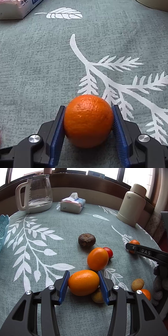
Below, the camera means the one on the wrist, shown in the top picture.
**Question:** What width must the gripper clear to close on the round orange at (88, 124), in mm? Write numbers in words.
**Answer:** thirty-three millimetres

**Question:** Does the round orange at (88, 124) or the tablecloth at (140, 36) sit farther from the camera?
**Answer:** the tablecloth

